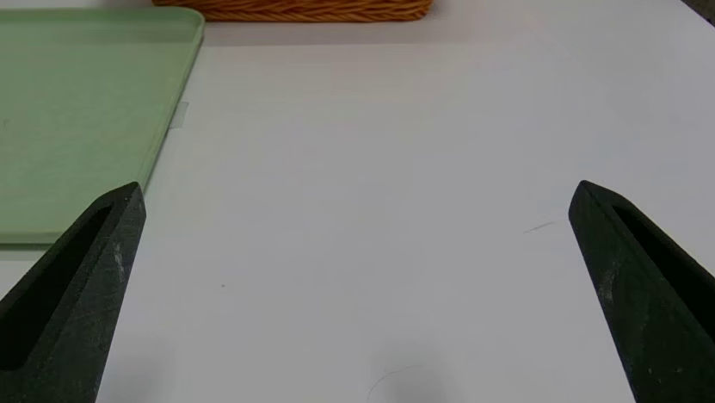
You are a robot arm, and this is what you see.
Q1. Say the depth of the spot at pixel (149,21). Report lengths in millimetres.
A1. About 441 millimetres from the camera.

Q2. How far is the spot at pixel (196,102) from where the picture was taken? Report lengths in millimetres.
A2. Estimated at 357 millimetres.

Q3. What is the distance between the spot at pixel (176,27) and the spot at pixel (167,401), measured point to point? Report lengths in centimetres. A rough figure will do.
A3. Somewhere around 33 centimetres.

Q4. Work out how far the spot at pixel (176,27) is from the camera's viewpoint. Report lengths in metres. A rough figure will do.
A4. 0.44 metres, roughly.

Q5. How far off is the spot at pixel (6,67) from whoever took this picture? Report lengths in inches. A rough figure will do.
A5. Somewhere near 15 inches.

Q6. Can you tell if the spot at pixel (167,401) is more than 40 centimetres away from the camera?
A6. no

